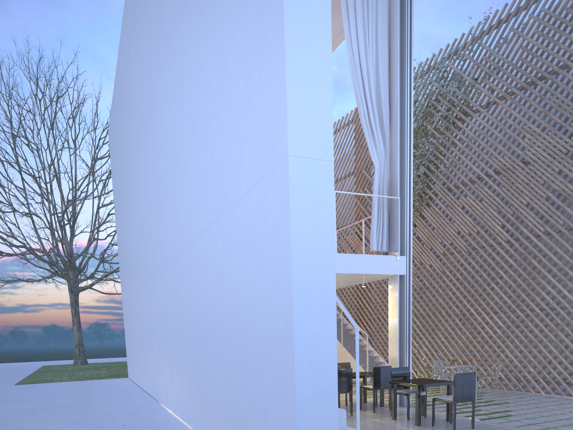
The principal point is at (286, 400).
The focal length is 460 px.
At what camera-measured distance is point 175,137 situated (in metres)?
3.33

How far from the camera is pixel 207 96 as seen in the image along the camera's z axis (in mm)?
2533

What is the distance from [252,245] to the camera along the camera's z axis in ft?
6.91

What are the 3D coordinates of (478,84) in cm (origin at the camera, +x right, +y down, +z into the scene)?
(220, -362, 527)

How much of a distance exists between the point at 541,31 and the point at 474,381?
13.3 ft

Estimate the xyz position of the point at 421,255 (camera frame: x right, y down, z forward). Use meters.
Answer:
(1.82, -1.96, 6.24)

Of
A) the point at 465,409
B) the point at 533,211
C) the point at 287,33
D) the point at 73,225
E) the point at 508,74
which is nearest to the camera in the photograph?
the point at 287,33

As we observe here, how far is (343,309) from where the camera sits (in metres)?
2.51

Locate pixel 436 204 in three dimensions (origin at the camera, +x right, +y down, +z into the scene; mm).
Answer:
(1958, -2547, 5999)

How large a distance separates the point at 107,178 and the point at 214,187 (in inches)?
513

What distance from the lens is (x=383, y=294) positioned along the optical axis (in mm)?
7038

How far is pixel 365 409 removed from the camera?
4324mm

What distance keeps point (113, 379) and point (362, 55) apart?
648cm

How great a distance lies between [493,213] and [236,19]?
415 centimetres

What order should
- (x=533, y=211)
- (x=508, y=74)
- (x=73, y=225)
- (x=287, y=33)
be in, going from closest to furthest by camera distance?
1. (x=287, y=33)
2. (x=508, y=74)
3. (x=533, y=211)
4. (x=73, y=225)

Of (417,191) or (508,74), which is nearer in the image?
(508,74)

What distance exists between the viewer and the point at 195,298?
3.22 m

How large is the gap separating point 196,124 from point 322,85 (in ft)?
4.55

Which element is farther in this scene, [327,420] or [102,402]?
[102,402]

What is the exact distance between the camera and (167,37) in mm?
3307

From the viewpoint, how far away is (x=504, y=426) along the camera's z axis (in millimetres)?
3427

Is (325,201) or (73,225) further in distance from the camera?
(73,225)

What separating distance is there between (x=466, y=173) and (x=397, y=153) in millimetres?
2017
